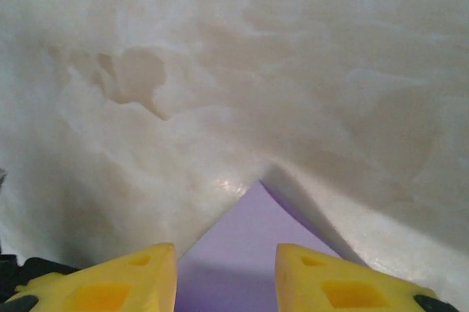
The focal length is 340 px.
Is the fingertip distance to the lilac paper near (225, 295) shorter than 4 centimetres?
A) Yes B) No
B
